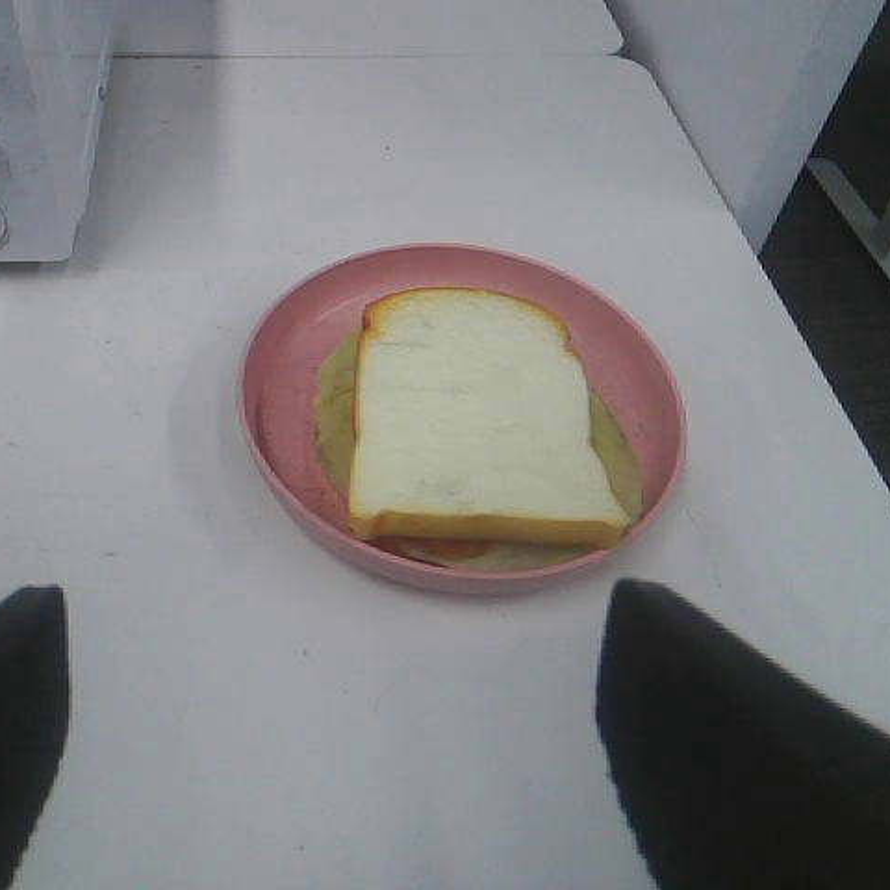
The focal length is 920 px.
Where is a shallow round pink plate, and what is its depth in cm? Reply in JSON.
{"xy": [301, 332], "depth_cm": 48.1}
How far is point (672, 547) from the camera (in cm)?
42.1
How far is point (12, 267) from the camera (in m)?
0.526
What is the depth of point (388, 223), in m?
0.568
